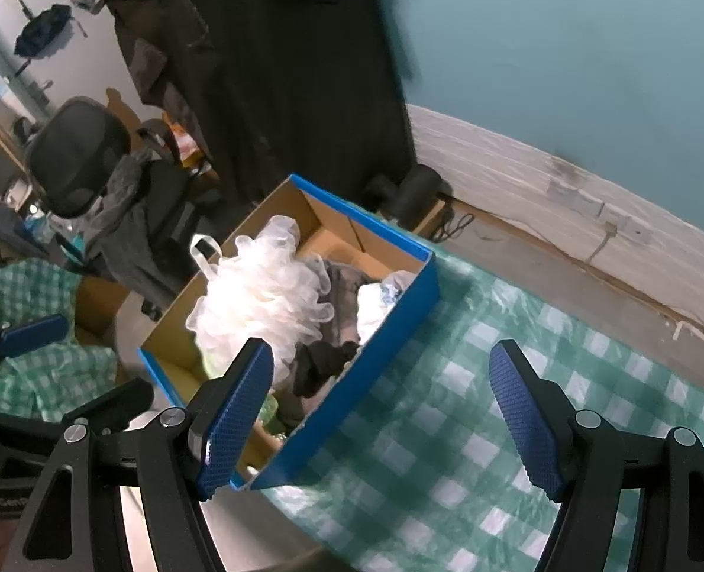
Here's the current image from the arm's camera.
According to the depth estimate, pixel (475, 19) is sixty-one centimetres from the camera.
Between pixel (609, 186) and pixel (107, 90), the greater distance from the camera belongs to pixel (107, 90).
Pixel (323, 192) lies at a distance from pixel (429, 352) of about twenty-three centimetres.
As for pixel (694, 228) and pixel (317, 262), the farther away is pixel (694, 228).
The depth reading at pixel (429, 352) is forty-two centimetres.
